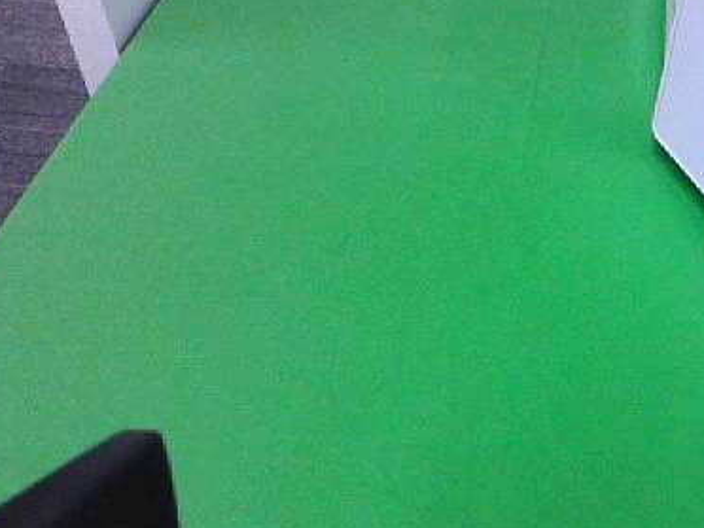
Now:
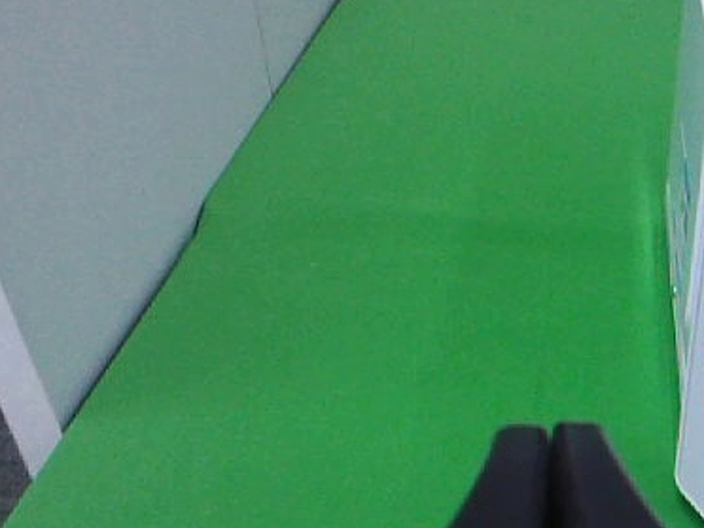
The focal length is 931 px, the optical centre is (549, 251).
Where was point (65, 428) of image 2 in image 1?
[121, 51]
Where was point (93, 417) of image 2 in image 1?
[145, 45]
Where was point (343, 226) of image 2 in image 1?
out of view
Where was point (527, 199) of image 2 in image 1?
out of view
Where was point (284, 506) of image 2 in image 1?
[320, 126]
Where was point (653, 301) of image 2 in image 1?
out of view
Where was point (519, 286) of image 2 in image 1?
out of view
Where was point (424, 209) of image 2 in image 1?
out of view
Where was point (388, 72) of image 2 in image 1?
out of view
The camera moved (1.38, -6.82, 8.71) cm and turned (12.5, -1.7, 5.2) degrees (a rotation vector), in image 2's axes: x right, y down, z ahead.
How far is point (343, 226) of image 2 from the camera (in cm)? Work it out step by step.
In image 1: out of view, so can't triangulate
Depth ≈ 66.0 cm
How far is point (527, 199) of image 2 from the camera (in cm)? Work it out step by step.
In image 1: out of view, so can't triangulate
Depth ≈ 67.6 cm
